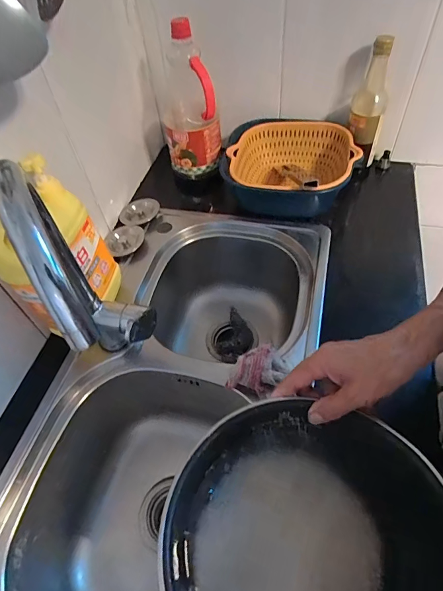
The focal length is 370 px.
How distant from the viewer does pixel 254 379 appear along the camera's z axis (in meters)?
0.50

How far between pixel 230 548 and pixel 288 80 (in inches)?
38.00

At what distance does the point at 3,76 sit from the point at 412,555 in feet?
2.22

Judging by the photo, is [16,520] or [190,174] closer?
[16,520]

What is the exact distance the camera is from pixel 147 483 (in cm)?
62.7

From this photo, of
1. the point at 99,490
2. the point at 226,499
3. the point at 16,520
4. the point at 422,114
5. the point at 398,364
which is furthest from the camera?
the point at 422,114

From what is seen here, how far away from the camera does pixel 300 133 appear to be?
813 mm

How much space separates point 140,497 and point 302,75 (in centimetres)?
93.9

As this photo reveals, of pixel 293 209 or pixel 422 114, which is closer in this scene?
pixel 293 209

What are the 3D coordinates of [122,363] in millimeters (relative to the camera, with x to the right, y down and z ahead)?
(-155, 106, 576)

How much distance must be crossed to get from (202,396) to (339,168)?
53.6cm

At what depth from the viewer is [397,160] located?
0.84 metres

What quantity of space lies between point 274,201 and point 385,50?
32.9 centimetres

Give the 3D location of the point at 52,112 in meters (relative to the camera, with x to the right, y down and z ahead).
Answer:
(-0.255, -0.276, 0.556)

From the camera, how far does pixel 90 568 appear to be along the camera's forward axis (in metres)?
0.55

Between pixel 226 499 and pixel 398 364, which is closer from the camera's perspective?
pixel 398 364

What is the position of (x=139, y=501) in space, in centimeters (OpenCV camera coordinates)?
(-13.7, 34.5, 61.6)

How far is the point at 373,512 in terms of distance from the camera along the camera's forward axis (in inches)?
14.87

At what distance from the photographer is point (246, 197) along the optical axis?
699 mm

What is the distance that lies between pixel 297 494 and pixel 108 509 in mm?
372

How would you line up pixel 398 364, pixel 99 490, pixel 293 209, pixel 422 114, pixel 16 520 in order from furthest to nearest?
pixel 422 114 > pixel 293 209 > pixel 99 490 > pixel 16 520 > pixel 398 364

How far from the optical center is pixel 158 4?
0.77 meters

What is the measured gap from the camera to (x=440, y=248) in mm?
1004
